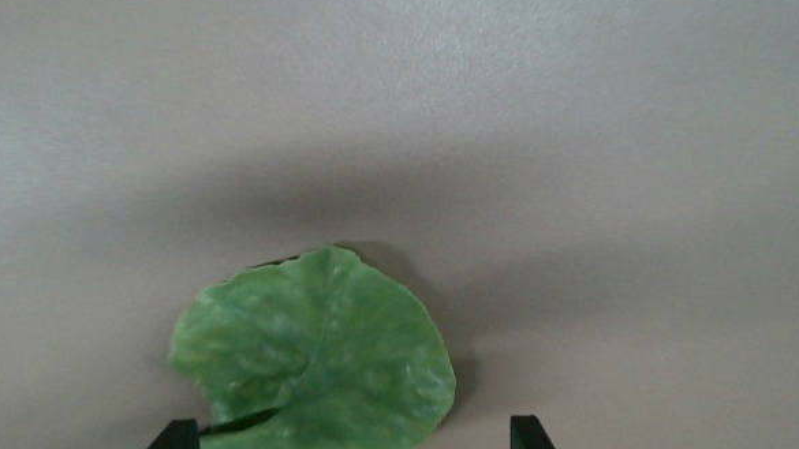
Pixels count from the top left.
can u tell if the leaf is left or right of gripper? left
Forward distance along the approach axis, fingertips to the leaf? 68 millimetres
